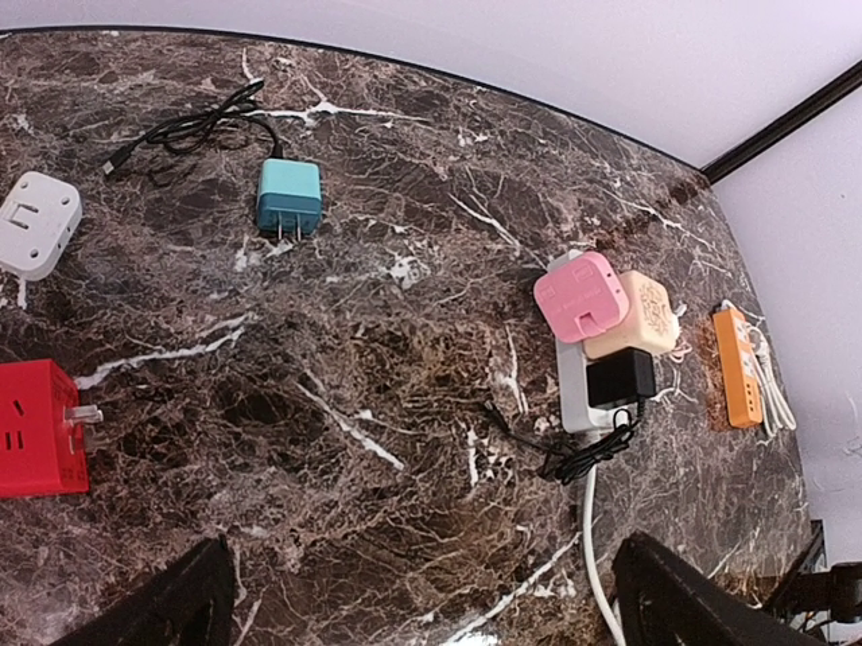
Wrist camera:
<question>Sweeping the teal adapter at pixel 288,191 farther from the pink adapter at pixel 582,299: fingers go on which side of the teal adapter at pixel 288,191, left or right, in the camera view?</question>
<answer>right</answer>
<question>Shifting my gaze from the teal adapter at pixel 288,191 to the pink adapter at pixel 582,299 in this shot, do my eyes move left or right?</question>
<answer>right</answer>
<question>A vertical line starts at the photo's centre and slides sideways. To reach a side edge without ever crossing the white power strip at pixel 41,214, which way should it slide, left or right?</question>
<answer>right</answer>
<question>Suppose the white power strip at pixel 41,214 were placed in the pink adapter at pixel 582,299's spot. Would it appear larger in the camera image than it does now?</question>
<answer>no</answer>
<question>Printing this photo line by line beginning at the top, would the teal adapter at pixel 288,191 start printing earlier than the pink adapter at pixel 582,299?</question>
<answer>yes</answer>
